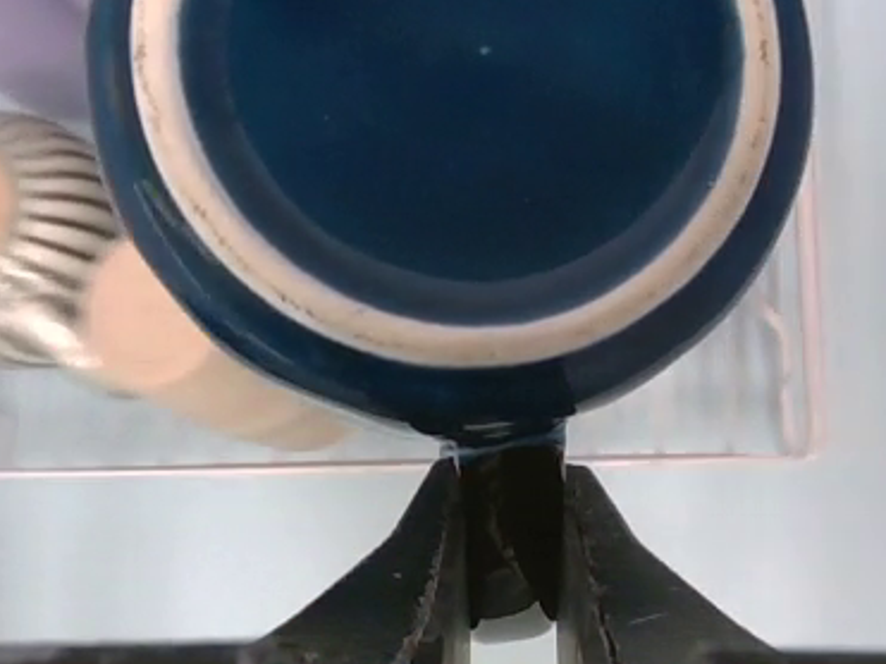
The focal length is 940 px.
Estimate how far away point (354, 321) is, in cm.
10.0
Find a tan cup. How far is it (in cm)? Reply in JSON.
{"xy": [142, 345], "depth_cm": 28.7}
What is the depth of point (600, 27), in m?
0.109
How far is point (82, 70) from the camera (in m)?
0.398
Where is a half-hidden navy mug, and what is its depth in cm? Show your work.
Location: (454, 70)
Edge pixels: (94, 123), (808, 123)
Apparent size = 808 − 94 = 714 px
True size ≈ 8.0 cm
Distance from the camera = focal length × true size ÷ apparent size = 940 × 8.0 ÷ 714 = 10.5 cm
